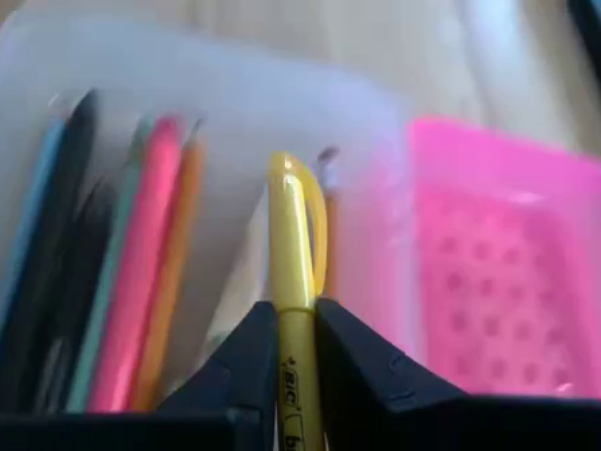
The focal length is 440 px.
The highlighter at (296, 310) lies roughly 11 millimeters from the fingertips.
